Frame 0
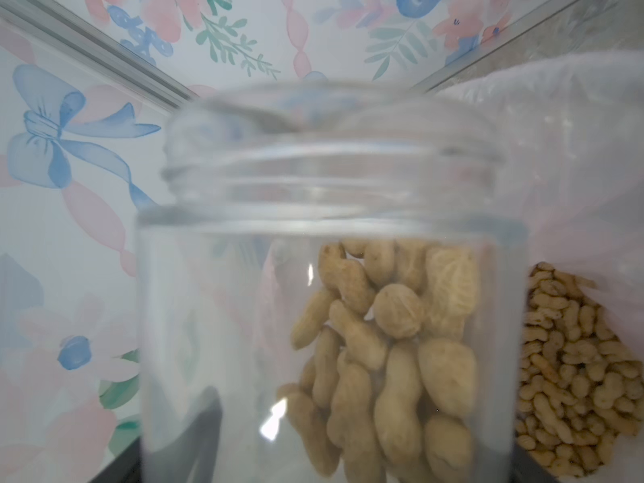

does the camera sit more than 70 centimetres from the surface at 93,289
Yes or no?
No
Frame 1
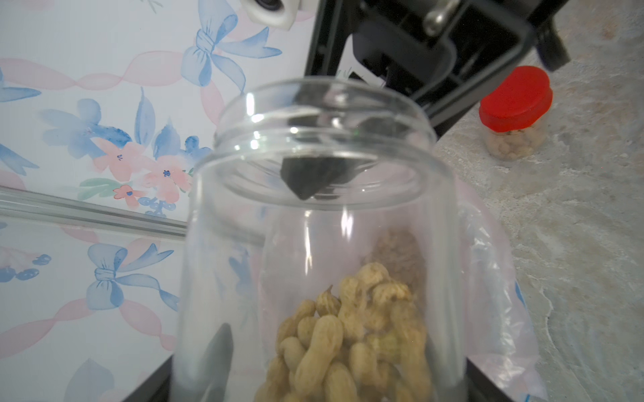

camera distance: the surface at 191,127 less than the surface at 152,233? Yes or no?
Yes
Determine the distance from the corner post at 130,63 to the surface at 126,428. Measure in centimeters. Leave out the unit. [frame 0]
45.0
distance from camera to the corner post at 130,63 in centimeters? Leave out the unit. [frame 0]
39.5
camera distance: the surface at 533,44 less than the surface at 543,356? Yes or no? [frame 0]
No
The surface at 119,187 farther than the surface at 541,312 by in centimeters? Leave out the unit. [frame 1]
17.3
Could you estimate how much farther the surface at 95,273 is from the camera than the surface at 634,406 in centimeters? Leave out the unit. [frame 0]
7.0
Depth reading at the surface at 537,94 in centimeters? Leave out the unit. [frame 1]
26.1
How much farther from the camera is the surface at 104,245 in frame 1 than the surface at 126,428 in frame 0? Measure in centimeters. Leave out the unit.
16.1
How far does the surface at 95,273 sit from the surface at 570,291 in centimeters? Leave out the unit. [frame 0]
51.4
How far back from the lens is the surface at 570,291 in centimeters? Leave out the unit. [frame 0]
26.6
